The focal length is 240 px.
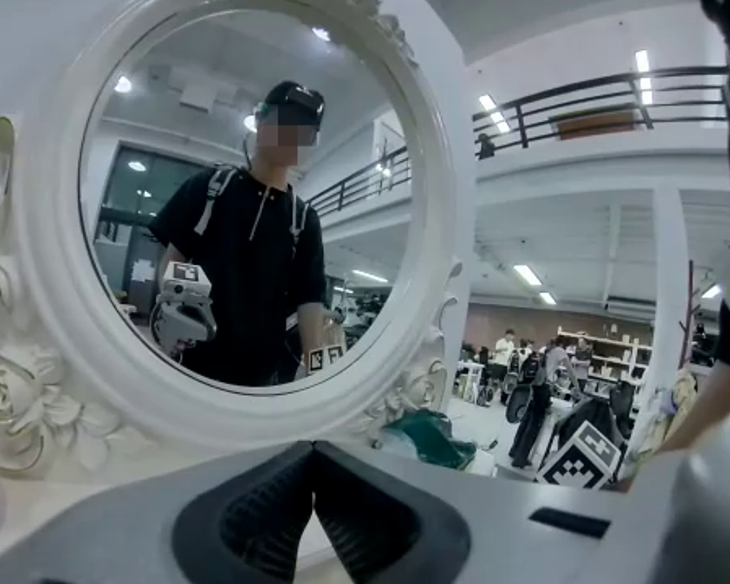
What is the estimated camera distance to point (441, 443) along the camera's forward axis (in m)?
0.282

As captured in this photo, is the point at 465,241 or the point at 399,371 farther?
the point at 465,241

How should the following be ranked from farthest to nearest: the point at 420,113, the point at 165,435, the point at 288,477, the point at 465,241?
the point at 465,241
the point at 420,113
the point at 165,435
the point at 288,477

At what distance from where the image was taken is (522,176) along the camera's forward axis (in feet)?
7.716

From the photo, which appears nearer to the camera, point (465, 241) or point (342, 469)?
point (342, 469)

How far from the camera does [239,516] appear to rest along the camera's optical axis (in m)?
0.047

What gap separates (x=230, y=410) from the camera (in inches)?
7.33

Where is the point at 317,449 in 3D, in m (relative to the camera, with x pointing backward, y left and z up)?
(-0.089, 0.018, -0.066)

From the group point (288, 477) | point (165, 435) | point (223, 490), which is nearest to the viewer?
point (223, 490)

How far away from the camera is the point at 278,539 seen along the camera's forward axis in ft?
0.200

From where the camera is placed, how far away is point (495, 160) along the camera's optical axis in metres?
2.573

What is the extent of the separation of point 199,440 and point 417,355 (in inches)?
12.35

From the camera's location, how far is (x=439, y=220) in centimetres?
42.5

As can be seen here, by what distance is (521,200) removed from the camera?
2.416 metres

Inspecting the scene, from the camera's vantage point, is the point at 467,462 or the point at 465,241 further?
the point at 465,241

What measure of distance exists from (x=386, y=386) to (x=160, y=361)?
269mm

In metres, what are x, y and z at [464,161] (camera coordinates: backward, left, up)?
(-0.563, -0.243, 0.309)

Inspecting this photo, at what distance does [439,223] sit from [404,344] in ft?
0.711

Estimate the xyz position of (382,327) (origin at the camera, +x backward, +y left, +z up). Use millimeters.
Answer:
(-372, -28, -53)

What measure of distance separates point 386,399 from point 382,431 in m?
0.054

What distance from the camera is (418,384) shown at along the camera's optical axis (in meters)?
0.369

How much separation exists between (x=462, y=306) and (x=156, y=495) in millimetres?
601

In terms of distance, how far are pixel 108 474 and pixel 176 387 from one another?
0.387ft
